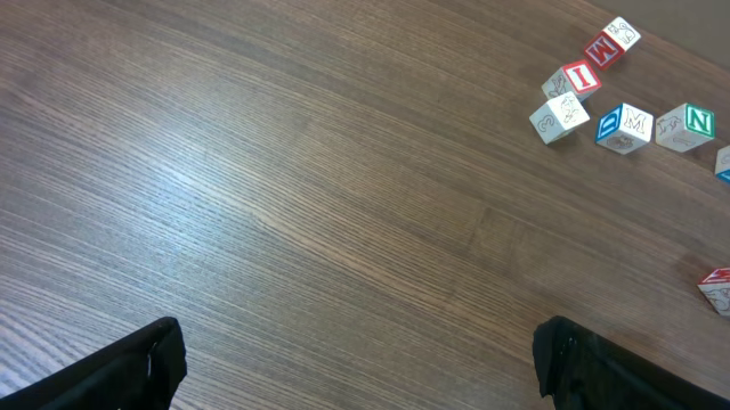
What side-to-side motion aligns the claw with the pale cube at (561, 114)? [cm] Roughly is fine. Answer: Just about 17 centimeters to the right.
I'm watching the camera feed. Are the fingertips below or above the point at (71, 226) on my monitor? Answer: The fingertips appear below the point at (71, 226) in the picture.
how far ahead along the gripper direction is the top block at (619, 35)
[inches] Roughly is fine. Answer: Still 13 inches.
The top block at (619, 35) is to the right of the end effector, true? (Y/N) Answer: Y
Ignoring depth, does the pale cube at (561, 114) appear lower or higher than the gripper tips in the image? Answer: The pale cube at (561, 114) is higher in the image.
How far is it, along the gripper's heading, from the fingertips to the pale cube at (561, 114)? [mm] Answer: Approximately 248 millimeters.
